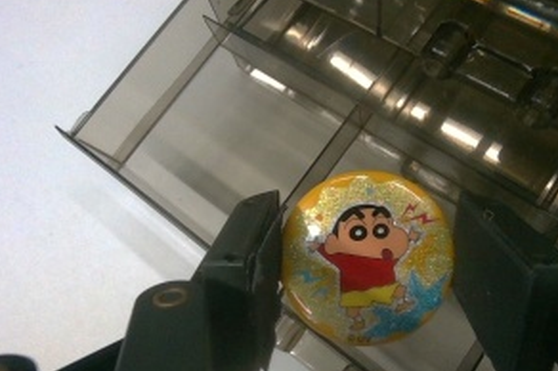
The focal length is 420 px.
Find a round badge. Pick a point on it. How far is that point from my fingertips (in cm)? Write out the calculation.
Where the fingertips would meet: pixel (358, 236), depth ≈ 11.2 cm
Round badge: pixel (367, 257), depth ≈ 8.5 cm
Ahead = object depth - fingertip depth = 8.5 - 11.2 = -2.7 cm
Right of the fingertips ≈ 0.0 cm
Down from the fingertips ≈ 0.2 cm
Total distance = √(ahead² + right² + down²) = √((-2.7)² + 0.0² + 0.2²) = 2.7 cm
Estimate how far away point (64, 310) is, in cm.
17.9
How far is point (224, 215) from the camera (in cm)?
18.5
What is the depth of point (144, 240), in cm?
18.6
